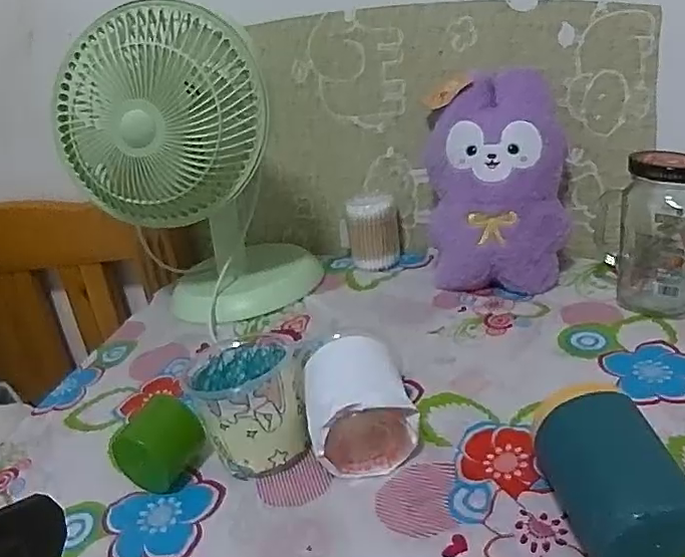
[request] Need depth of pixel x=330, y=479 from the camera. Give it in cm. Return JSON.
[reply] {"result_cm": 37.6}
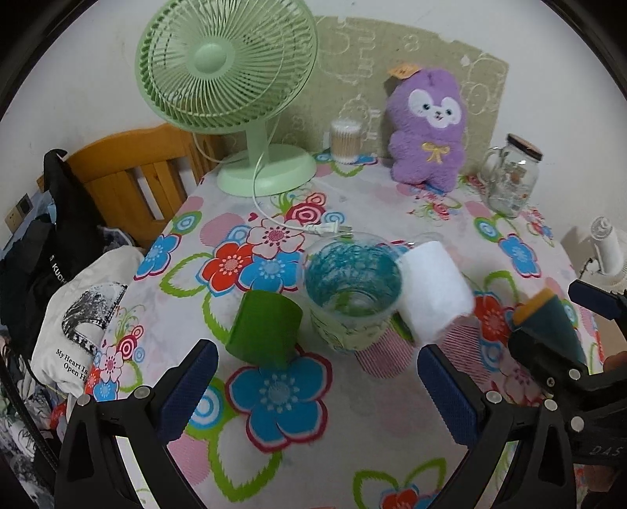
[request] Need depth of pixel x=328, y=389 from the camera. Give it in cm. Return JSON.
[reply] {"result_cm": 17.5}
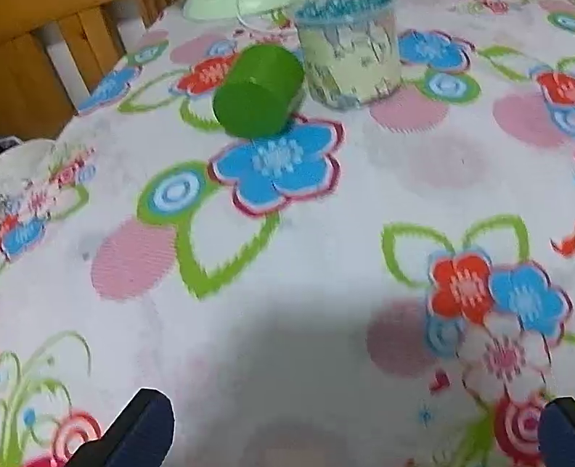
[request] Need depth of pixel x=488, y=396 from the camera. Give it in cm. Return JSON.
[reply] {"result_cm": 15.6}
